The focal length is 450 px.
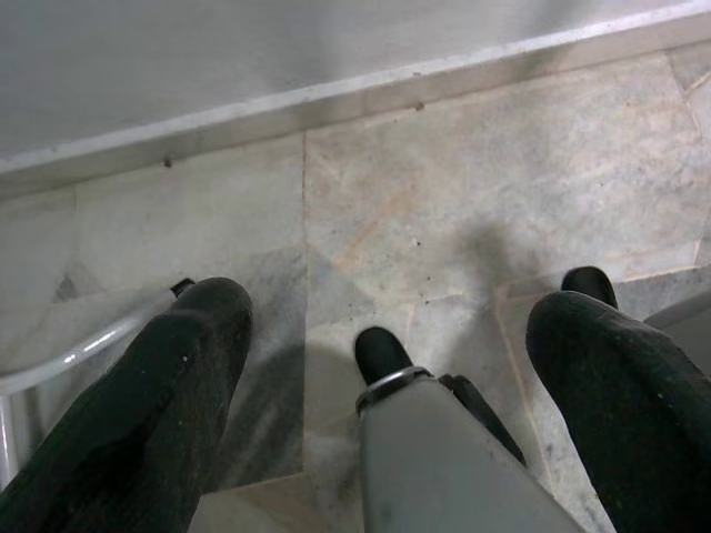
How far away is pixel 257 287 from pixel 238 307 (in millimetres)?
600

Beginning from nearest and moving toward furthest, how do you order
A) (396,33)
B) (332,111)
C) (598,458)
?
(598,458), (396,33), (332,111)

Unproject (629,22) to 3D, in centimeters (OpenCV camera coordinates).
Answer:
(36.0, -32.9, 59.9)

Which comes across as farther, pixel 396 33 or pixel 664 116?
pixel 664 116

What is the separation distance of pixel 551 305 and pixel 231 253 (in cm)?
63.6

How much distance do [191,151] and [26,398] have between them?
449 millimetres

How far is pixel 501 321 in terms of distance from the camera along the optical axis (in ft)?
2.148

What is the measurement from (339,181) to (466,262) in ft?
0.739

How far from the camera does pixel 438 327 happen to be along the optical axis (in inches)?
25.93

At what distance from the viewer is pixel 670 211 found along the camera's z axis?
26.07 inches

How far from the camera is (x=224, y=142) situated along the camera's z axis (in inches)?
26.81

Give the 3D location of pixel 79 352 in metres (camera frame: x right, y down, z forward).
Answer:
(-0.387, 0.116, 0.620)

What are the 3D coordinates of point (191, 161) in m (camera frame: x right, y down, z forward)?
(-0.261, -0.166, 0.697)

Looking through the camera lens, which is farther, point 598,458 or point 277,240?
point 277,240

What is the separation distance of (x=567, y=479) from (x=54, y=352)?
0.775 meters

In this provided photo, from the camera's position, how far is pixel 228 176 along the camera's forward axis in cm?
69.3

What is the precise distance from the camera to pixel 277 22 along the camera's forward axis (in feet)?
1.528

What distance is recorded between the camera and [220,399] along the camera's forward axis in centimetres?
8.5

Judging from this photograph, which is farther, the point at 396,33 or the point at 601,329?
the point at 396,33

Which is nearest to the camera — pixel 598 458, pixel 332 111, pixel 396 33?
pixel 598 458

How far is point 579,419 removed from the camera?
0.084 m

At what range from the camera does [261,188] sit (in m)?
0.690

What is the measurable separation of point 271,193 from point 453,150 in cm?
28.4
